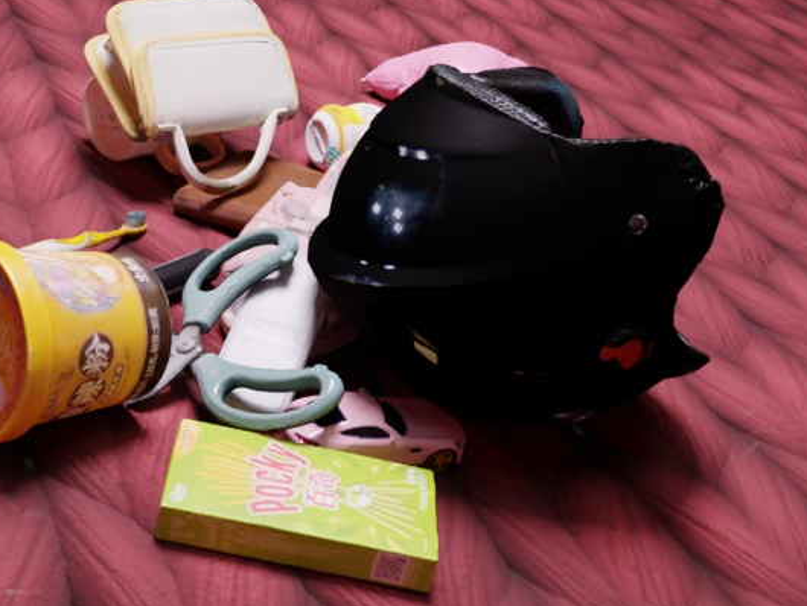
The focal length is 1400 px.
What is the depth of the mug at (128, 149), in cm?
121.3
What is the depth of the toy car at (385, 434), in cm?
87.8
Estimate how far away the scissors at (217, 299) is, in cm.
90.4
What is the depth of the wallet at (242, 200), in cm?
115.8
